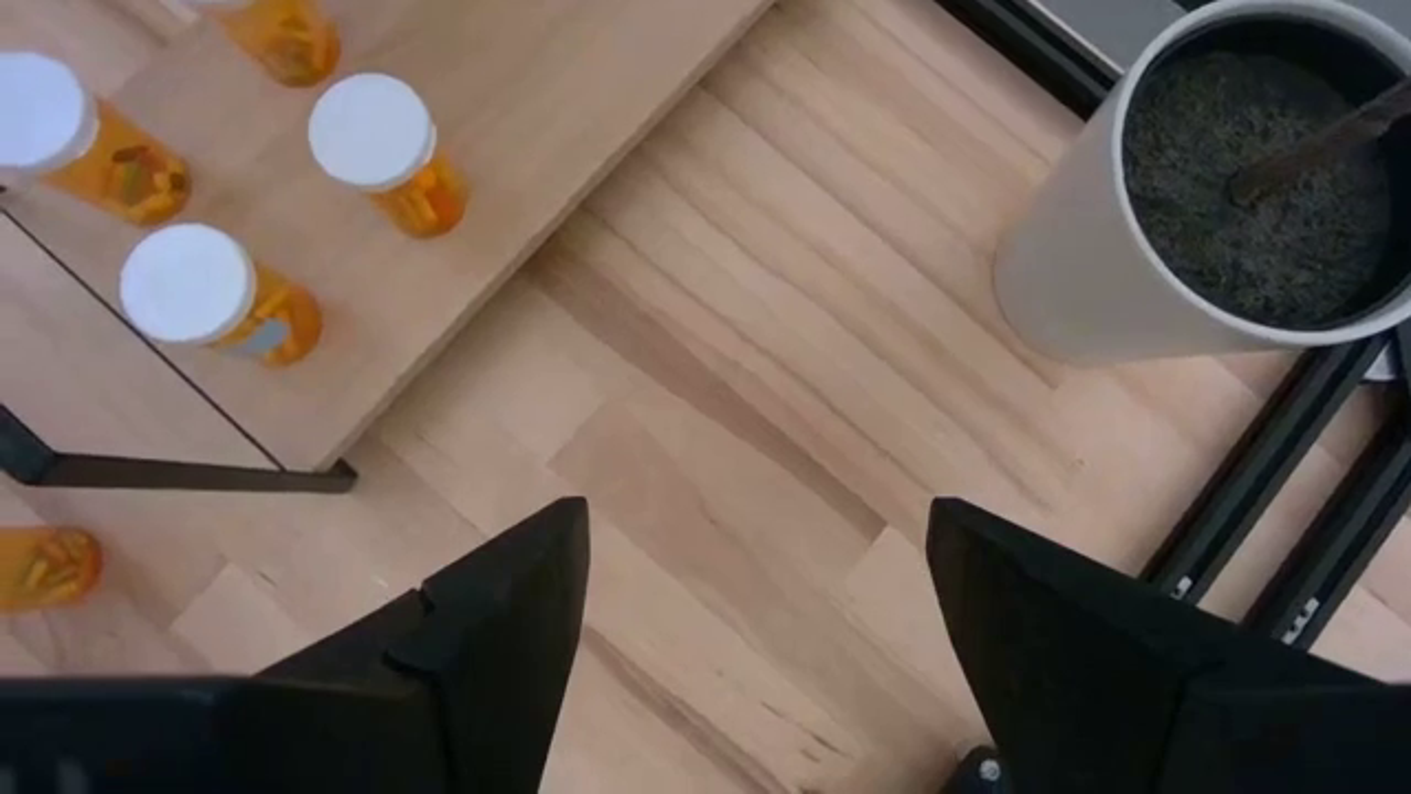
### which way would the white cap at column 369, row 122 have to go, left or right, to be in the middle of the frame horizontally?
right

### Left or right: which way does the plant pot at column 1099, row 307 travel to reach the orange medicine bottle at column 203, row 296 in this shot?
left

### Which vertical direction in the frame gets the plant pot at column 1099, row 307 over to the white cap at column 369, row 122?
up

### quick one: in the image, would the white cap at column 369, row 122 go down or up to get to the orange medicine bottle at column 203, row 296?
down

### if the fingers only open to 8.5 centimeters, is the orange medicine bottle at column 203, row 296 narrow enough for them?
yes

